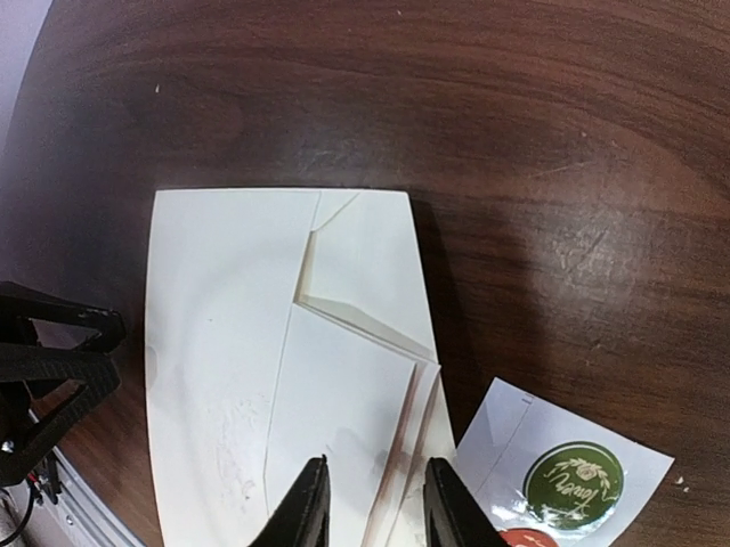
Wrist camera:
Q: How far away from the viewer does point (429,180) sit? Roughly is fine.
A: Around 0.12 m.
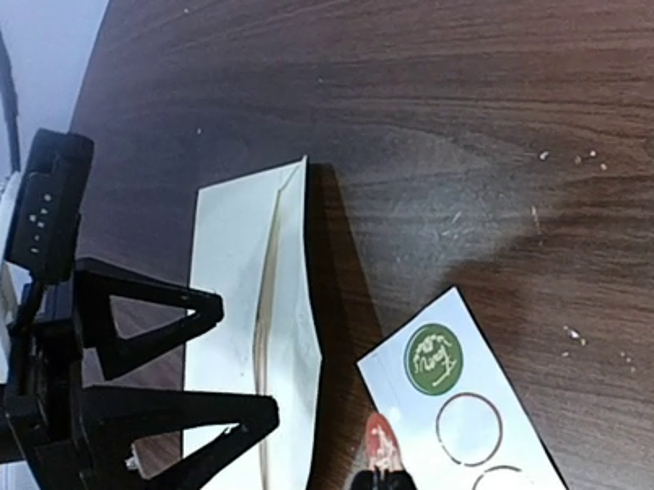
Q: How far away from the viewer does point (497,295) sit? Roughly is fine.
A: Around 0.22 m.
